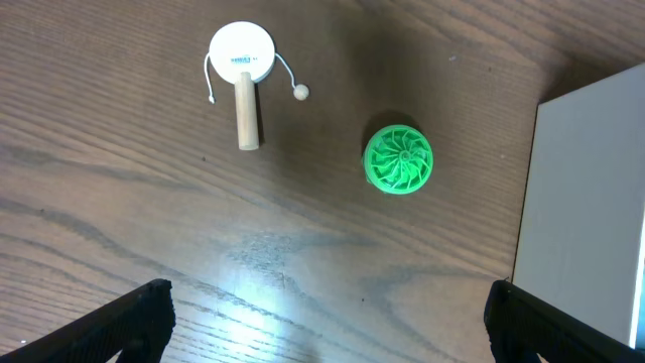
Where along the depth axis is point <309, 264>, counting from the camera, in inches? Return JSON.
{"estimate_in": 10.1}
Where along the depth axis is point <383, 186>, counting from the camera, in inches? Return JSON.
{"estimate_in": 9.5}
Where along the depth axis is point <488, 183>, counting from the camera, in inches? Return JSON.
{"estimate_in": 10.7}
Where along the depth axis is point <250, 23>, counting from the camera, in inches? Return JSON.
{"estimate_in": 10.1}
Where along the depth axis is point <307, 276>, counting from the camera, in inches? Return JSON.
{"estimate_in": 10.1}
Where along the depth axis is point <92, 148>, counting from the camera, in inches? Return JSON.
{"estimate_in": 9.9}
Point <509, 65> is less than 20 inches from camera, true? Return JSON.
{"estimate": true}
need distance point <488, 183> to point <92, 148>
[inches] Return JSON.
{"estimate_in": 12.5}
